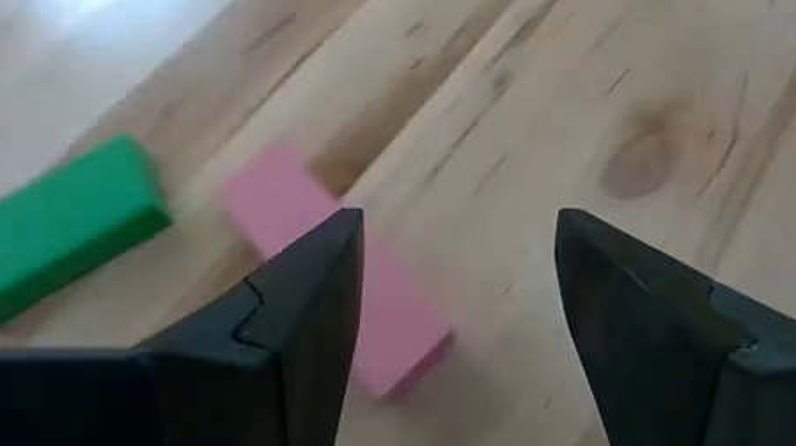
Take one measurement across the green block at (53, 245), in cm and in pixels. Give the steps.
Actual size ~ 3.2 cm
Endpoints: (22, 188), (73, 281)
Size in pixels = sqrt((73 - 22)**2 + (281 - 188)**2) = 106 px
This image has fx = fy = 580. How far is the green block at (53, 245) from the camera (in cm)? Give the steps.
Depth = focal length * actual size / size in pixels = 580 * 3.2 / 106 = 17.5 cm
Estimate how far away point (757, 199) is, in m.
0.161
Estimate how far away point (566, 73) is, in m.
0.186
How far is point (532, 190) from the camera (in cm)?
16.8
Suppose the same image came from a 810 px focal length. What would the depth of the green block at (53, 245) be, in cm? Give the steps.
Depth = focal length * actual size / size in pixels = 810 * 3.2 / 106 = 24.5 cm
